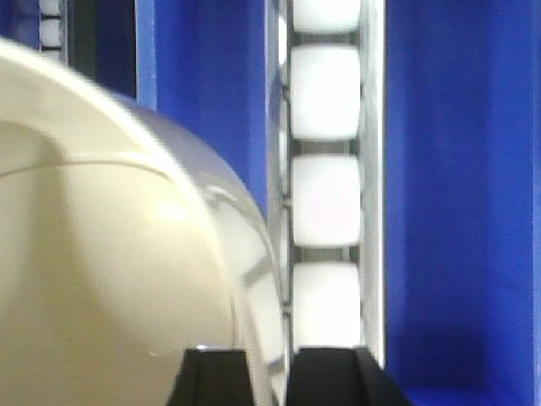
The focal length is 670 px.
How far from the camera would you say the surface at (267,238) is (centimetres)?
15 cm.
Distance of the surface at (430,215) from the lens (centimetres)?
That's 72 cm.
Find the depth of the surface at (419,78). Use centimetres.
It's roughly 72 cm from the lens.
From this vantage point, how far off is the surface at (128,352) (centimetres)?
18 cm.
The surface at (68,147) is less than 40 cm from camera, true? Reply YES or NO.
YES.
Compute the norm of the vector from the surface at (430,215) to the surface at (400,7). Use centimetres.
Roughly 22 cm.
